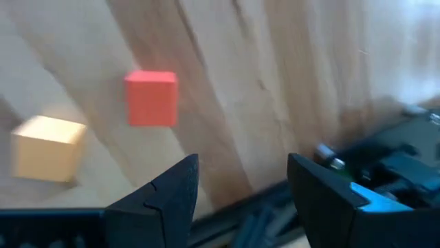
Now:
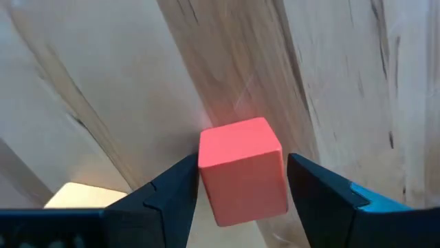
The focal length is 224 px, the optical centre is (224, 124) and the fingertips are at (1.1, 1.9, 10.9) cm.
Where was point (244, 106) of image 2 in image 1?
[162, 60]
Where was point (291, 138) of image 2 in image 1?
[193, 79]
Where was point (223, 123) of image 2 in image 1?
[146, 69]
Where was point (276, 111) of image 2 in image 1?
[183, 64]
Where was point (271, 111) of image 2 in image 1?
[179, 64]
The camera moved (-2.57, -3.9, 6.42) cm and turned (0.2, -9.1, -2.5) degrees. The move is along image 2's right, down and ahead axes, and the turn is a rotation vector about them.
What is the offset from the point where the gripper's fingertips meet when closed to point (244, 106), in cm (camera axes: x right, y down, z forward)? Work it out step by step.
In image 1: (162, 60)
Lens distortion: small
Corrected for the turn = (162, 60) rotated by (-0.2, 9.1, 2.5) degrees = (202, 61)
Disparity in y = 61 - 106 = -45 px
Pixels from centre = 61 - 124 = -63 px
Depth = (focal length * move down - pixels from centre * move ahead) / disparity = (224 * (-3.9) - (-63) * 6.42) / (-45) = (-873.6 - (-404.46)) / (-45) = -469.14 / (-45) = 10.4 cm
Right of the camera = (x - centre x) * depth / focal length = (244 - 224) * 10.4 / 224 = 0.9 cm
Down from the camera = (y - centre y) * depth / focal length = (106 - 124) * 10.4 / 224 = -0.8 cm
From the fingertips = (right, down, depth) - fingertips = (0.9, -0.8, 10.4) - (1.1, 1.9, 10.9) = (-0.2, -2.7, -0.5) cm
If I closed now, would that point be between the fingertips? no
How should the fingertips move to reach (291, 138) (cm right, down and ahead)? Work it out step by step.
In image 1: (193, 79)
Lens distortion: small
Corrected for the turn = (193, 79) rotated by (-0.2, 9.1, 2.5) degrees = (231, 80)
Disparity in x = 231 - 291 = -60 px
Pixels from centre = 231 - 224 = 7 px
Depth = (focal length * move right - pixels from centre * move ahead) / disparity = (224 * (-2.57) - 7 * 6.42) / (-60) = (-575.68 - 44.94) / (-60) = -620.62 / (-60) = 10.3 cm
Right of the camera = (x - centre x) * depth / focal length = (291 - 224) * 10.3 / 224 = 3.1 cm
Down from the camera = (y - centre y) * depth / focal length = (138 - 124) * 10.3 / 224 = 0.6 cm
From the fingertips = (right, down, depth) - fingertips = (3.1, 0.6, 10.3) - (1.1, 1.9, 10.9) = (2.0, -1.3, -0.6) cm
If I closed now, would that point be between the fingertips? maybe
